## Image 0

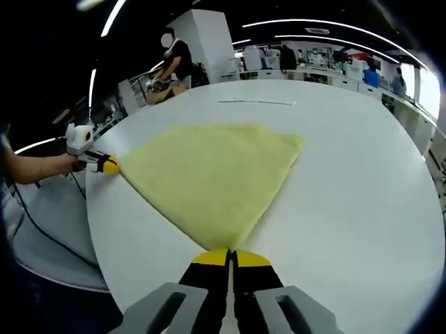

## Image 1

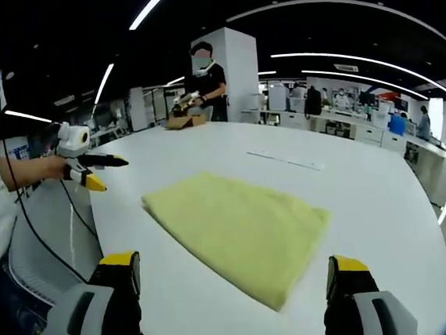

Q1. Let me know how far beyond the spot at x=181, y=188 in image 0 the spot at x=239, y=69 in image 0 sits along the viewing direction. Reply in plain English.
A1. 1.848 meters behind.

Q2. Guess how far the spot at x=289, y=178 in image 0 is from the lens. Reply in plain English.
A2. Estimated at 0.173 meters.

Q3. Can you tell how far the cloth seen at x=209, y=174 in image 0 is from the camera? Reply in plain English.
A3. Looks like 0.197 meters.

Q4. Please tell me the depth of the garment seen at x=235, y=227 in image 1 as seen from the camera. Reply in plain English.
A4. About 0.279 meters.

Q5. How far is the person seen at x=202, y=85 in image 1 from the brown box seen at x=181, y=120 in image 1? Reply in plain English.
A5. approx 0.513 meters

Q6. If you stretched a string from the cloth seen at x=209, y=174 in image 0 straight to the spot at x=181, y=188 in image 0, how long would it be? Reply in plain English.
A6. My estimate is 0.042 meters.

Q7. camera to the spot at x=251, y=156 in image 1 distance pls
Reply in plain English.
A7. 0.605 meters, roughly.

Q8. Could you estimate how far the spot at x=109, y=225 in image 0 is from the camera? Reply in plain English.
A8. About 0.176 meters.

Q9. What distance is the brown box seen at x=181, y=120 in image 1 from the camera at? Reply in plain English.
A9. Somewhere near 1.384 meters.

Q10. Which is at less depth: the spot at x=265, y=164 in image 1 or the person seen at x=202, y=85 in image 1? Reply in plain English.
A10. The spot at x=265, y=164 in image 1 is closest.

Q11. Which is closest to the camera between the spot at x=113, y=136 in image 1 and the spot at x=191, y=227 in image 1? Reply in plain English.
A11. Going with the spot at x=191, y=227 in image 1.

